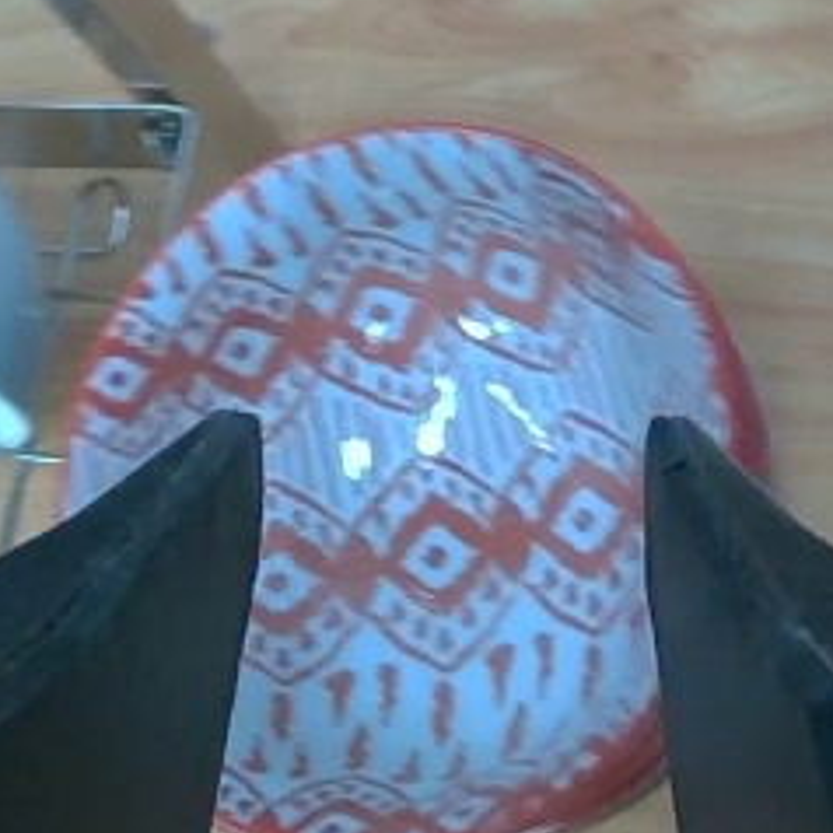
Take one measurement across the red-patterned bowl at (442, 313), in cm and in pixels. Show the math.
Physical span ≈ 11.9 cm
Edge pixels: (274, 166), (591, 814)
Span in pixels = √((591 − 274)² + (814 − 166)²) = 721 px
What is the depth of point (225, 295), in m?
0.251
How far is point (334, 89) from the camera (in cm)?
37.0
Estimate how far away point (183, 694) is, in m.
0.111
